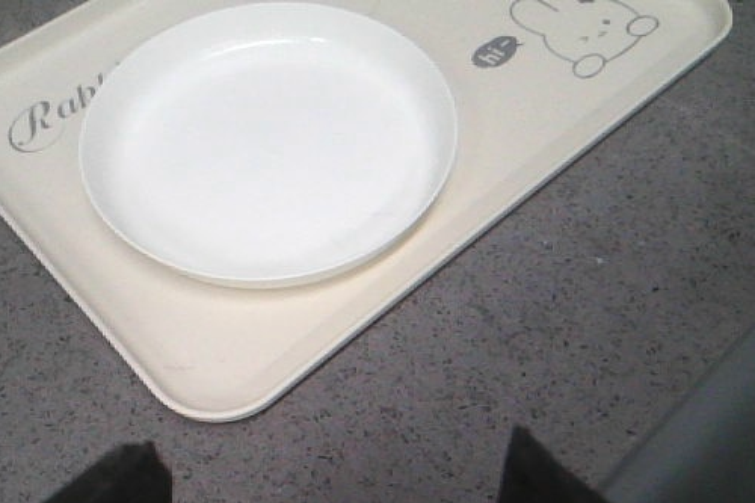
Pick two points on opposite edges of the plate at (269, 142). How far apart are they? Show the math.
True size ≈ 18.2 cm
Edge pixels: (80, 145), (455, 145)
Apparent size = 455 − 80 = 375 px
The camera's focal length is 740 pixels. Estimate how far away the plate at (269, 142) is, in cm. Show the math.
Distance from the camera = focal length × true size ÷ apparent size = 740 × 18.2 ÷ 375 = 35.9 cm
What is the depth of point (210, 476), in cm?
29.7
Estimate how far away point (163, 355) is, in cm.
32.3
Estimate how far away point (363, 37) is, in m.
0.399
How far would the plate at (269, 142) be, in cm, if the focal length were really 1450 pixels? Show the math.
Distance from the camera = focal length × true size ÷ apparent size = 1450 × 18.2 ÷ 375 = 70.4 cm
